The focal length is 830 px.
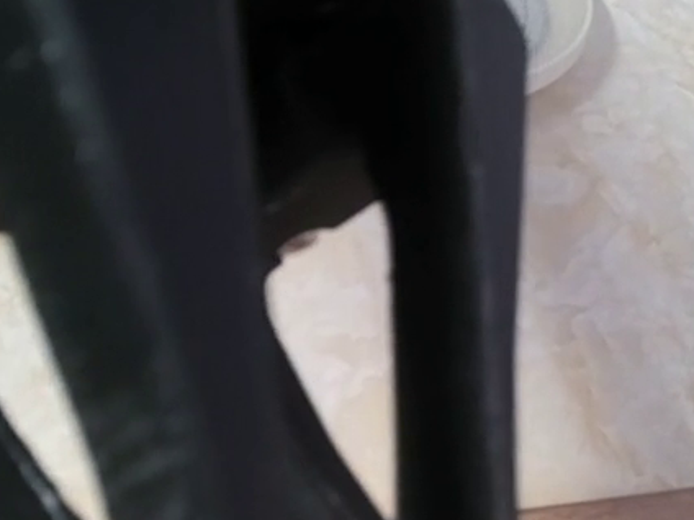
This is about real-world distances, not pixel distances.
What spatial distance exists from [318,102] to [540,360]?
0.268 m

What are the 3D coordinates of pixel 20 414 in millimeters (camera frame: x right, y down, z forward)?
(-130, 61, 316)

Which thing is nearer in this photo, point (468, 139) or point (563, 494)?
point (468, 139)

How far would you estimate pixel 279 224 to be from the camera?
102 mm

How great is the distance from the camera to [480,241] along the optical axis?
79mm

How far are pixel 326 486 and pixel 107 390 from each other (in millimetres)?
48

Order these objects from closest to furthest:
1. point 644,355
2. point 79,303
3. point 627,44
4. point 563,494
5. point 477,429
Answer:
point 79,303 → point 477,429 → point 563,494 → point 644,355 → point 627,44

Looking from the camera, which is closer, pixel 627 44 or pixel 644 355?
pixel 644 355

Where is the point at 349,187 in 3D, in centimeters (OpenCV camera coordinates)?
(0.0, -0.9, 10.0)

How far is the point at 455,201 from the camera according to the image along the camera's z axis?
7.9cm

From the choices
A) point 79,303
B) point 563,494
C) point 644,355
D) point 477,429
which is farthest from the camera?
point 644,355

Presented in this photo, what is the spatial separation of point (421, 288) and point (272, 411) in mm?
29

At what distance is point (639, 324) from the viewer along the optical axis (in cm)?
35.1

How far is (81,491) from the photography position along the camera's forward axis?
298 mm

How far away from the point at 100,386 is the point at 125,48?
0.83 inches

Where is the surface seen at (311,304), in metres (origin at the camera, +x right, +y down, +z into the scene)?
(-0.015, 0.019, 0.351)

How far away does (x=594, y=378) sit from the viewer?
33.5 cm

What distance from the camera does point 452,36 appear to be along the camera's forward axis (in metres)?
0.081

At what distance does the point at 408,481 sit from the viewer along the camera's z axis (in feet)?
0.266

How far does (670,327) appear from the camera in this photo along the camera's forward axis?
1.149ft

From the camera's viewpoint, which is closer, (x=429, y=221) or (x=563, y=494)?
(x=429, y=221)

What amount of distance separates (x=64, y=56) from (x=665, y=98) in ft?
1.442
